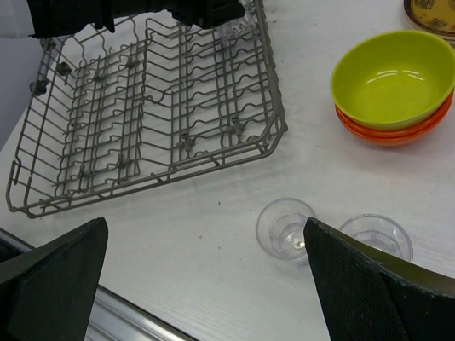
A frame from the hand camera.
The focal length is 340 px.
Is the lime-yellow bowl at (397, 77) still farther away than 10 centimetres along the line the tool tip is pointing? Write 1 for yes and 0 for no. 1
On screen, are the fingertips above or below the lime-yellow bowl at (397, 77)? Below.
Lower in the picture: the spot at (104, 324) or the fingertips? The spot at (104, 324).
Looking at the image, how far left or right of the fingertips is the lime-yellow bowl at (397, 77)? 21.1 centimetres to the right.
